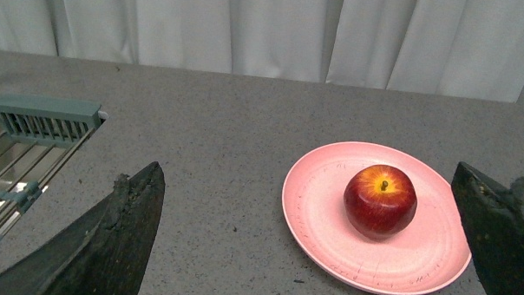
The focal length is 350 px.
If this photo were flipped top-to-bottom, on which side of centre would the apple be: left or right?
Right.
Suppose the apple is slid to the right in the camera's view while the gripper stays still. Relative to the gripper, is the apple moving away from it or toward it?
Away from it.
